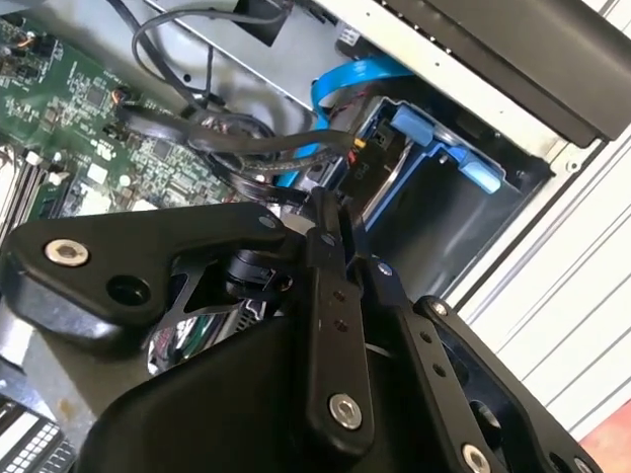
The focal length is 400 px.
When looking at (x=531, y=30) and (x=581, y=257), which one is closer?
(x=531, y=30)

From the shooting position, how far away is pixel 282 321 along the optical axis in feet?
0.297

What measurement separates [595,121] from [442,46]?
59 millimetres

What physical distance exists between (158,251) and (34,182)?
291 mm

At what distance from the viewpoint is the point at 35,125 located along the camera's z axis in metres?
0.306

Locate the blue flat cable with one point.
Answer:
(347, 73)

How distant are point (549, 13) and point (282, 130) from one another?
0.669 feet

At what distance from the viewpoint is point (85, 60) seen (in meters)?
0.289

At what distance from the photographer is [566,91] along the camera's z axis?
134 millimetres

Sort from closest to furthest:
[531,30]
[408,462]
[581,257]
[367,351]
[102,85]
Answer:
[408,462] → [367,351] → [531,30] → [102,85] → [581,257]

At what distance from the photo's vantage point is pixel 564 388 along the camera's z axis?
1.197 feet

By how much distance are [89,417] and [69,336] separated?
1.4cm

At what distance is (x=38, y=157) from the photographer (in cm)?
29.7

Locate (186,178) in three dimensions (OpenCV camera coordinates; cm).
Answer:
(-10.0, -4.5, 31.2)

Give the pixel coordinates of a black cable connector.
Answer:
(365,144)

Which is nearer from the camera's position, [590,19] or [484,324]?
[590,19]

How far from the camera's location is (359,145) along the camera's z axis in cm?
16.4

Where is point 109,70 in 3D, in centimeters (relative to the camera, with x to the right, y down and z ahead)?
(-15.2, -12.3, 29.4)

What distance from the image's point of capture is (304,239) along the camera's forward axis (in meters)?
0.123
